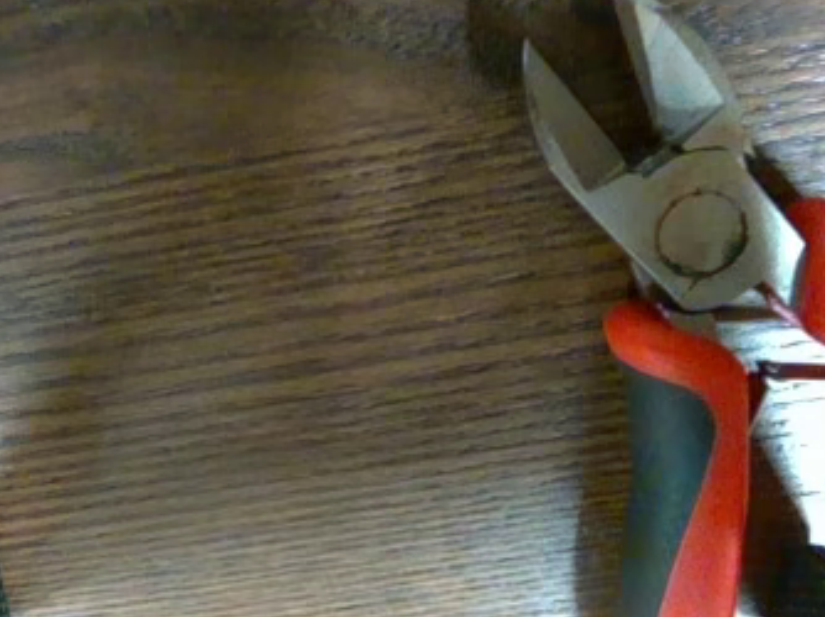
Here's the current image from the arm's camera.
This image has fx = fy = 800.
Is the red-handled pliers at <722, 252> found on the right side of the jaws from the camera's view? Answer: Yes
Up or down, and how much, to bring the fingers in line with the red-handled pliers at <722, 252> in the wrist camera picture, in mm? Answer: Up by 44 mm
